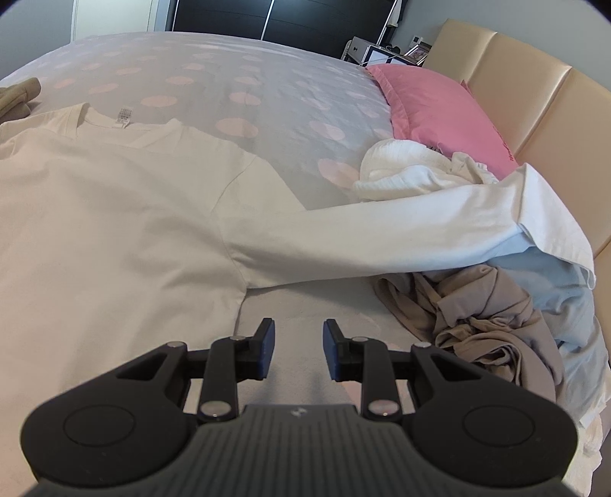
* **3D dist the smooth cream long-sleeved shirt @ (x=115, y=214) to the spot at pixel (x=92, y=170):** 3.9 in.
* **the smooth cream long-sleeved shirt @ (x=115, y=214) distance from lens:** 10.1 in.
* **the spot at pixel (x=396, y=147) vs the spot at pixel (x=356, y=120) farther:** The spot at pixel (x=356, y=120).
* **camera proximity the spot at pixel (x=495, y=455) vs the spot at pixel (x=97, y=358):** The spot at pixel (x=495, y=455).
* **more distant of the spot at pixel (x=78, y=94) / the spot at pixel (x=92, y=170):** The spot at pixel (x=78, y=94).
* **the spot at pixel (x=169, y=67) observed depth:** 23.0 in.
